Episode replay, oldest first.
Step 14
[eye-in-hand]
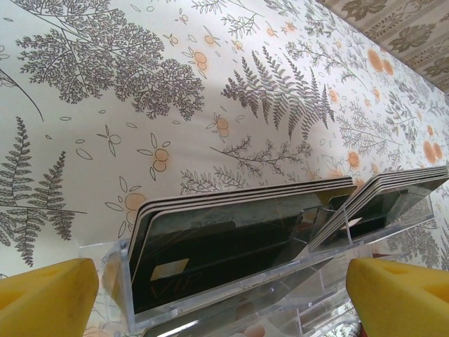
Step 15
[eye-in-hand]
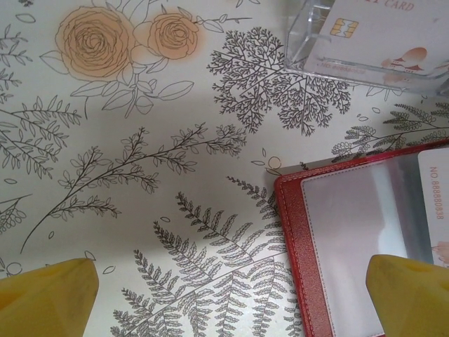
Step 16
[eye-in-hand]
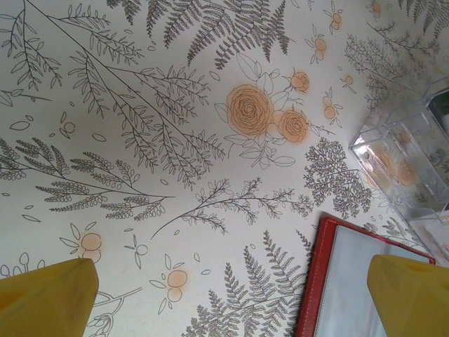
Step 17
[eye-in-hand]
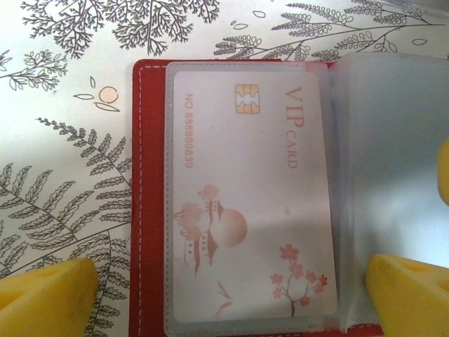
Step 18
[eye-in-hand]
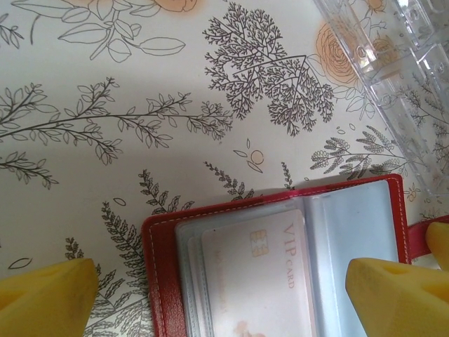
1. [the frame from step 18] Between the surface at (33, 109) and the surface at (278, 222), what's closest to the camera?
the surface at (33, 109)
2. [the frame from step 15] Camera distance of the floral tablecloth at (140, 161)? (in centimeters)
14.6 cm
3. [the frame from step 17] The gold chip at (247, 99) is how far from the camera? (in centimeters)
10.1 cm
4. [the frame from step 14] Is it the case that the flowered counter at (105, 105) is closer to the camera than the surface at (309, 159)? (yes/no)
yes
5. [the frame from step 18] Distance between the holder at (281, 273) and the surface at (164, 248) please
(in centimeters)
5.7 cm
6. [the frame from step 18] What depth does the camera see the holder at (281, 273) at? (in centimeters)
12.9 cm
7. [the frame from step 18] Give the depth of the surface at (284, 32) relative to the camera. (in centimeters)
15.0 cm
